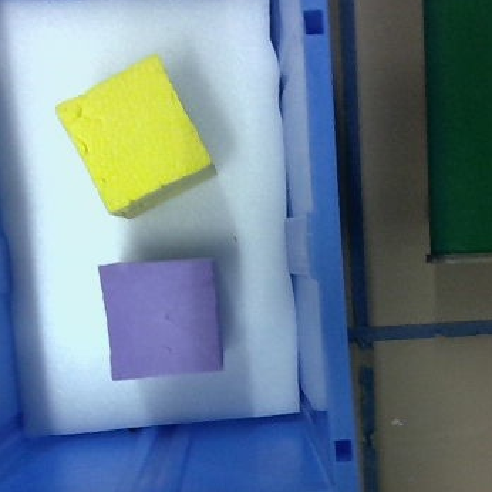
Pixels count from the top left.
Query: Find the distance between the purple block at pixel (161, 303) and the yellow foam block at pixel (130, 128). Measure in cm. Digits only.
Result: 9.0
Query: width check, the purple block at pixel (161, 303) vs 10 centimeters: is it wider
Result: no
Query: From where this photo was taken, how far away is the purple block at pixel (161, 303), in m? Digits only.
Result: 0.343
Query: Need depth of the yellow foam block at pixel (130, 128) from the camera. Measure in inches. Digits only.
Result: 13.2
